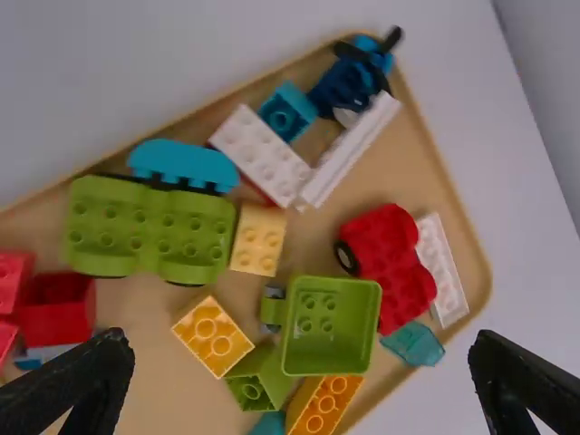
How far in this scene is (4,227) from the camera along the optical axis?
21.3 centimetres

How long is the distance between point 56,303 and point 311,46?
0.24m

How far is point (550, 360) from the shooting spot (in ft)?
1.24

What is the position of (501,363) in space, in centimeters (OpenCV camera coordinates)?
(4.7, 3.3, 8.1)

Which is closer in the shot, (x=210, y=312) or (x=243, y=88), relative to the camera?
(x=210, y=312)

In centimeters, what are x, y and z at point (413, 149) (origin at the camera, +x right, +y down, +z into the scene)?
(9.9, -6.1, 30.1)

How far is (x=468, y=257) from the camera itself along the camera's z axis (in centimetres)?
32.5

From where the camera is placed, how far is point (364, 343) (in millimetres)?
249

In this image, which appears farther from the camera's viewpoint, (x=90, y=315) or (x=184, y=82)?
(x=184, y=82)

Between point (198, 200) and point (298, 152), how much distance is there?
0.09 meters

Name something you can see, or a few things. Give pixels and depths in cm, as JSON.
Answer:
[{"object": "yellow-orange block", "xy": [213, 336], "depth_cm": 23.5}]

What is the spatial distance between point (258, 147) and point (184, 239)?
76 millimetres

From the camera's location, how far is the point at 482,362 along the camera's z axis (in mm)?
90

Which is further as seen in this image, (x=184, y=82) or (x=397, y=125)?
(x=397, y=125)

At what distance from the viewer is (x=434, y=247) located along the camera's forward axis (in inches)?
11.78

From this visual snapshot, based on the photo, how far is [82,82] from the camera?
0.730ft

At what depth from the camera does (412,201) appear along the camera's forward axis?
0.999ft

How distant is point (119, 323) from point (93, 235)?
0.07 meters
